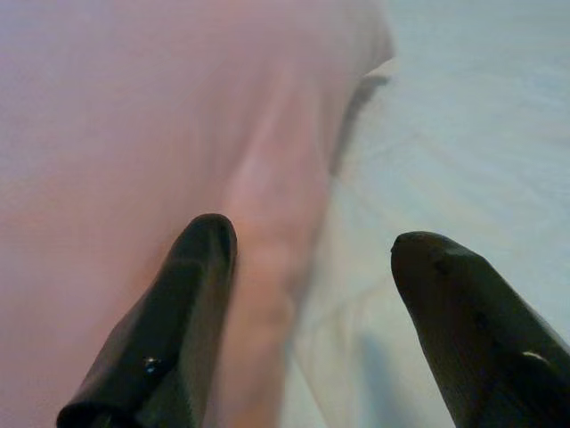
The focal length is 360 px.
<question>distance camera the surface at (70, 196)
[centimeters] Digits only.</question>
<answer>8.4</answer>
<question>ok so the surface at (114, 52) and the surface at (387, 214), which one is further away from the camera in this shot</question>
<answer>surface at (387, 214)</answer>
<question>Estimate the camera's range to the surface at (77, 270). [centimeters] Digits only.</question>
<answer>8.7</answer>
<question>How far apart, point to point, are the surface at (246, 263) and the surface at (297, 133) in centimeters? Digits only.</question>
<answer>6.9</answer>
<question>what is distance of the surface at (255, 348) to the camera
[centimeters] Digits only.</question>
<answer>10.9</answer>
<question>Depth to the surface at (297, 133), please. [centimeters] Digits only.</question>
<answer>15.5</answer>
